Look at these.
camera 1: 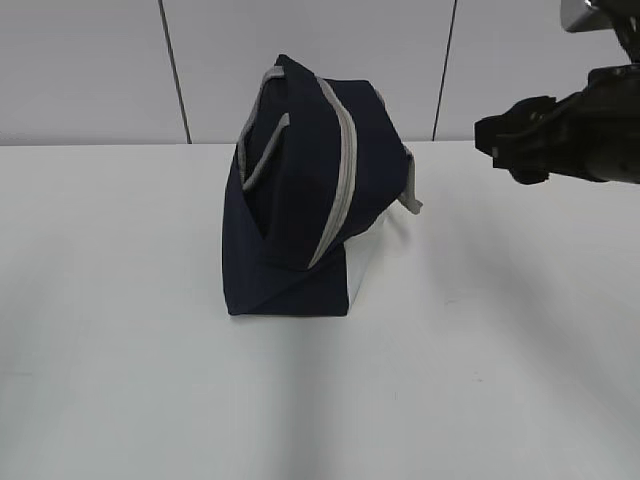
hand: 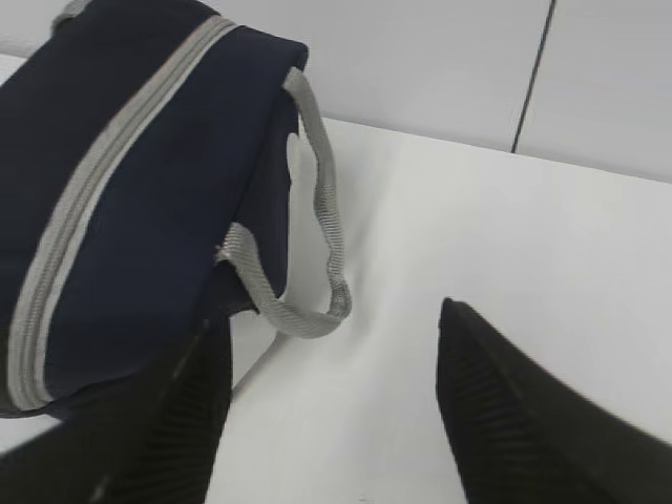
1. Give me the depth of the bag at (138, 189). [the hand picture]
21.7 cm.
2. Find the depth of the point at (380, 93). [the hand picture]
52.0 cm.
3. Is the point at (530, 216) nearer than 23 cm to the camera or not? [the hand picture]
No.
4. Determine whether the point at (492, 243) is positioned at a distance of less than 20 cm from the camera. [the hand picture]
No.
